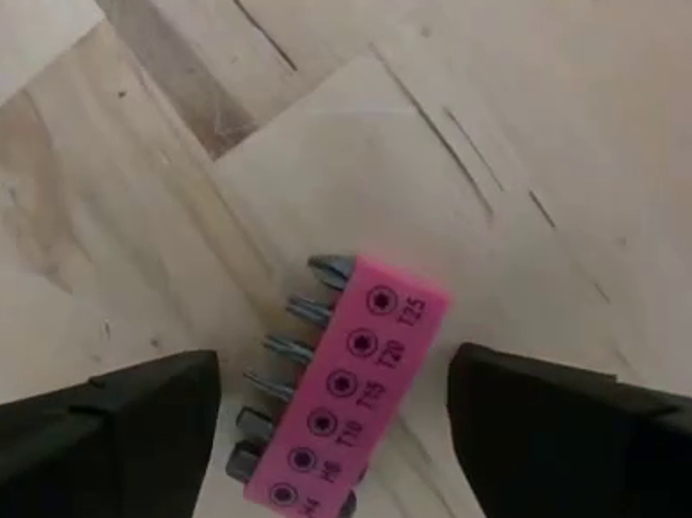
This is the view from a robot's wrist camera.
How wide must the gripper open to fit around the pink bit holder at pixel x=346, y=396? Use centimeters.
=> around 1.6 cm
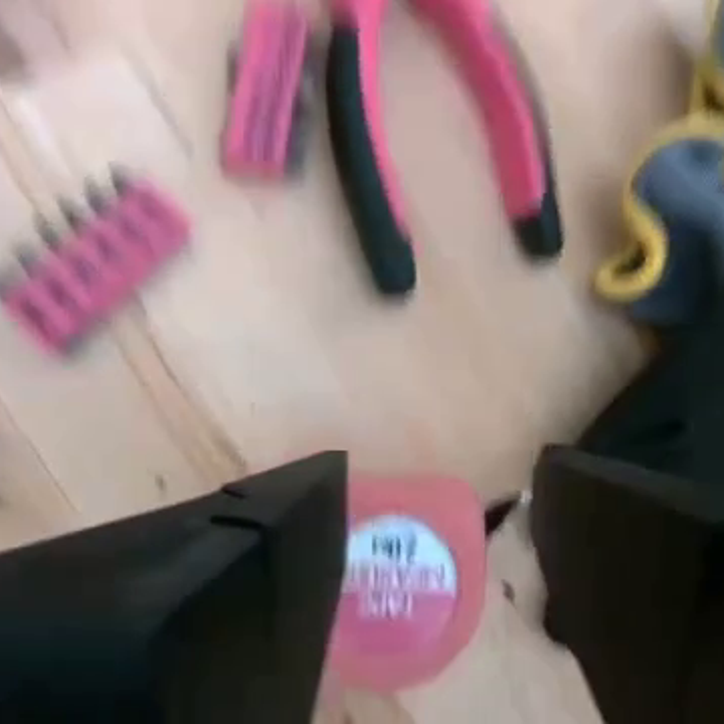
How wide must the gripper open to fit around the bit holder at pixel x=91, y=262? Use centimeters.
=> around 2.9 cm
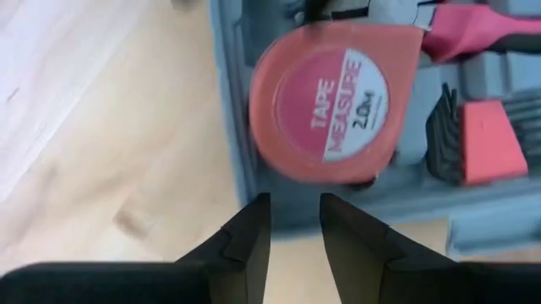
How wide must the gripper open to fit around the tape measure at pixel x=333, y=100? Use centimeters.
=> around 5.9 cm
